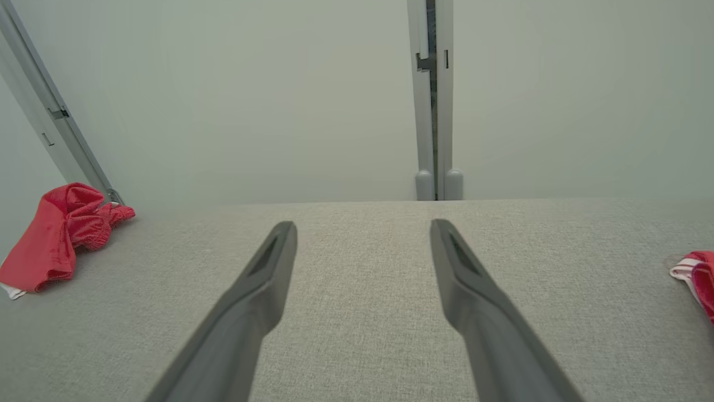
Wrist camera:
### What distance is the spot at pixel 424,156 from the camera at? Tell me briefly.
The depth at the spot at pixel 424,156 is 807 millimetres.

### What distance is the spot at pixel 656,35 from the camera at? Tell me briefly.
The depth at the spot at pixel 656,35 is 576 millimetres.

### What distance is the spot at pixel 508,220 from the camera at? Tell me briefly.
The depth at the spot at pixel 508,220 is 398 millimetres.

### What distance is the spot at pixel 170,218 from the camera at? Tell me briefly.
The depth at the spot at pixel 170,218 is 528 millimetres.

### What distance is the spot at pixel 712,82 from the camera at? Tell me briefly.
The depth at the spot at pixel 712,82 is 586 millimetres.

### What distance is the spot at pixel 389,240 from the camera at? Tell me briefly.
The depth at the spot at pixel 389,240 is 390 millimetres.

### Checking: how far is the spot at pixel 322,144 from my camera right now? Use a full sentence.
The range from the camera to the spot at pixel 322,144 is 838 millimetres.

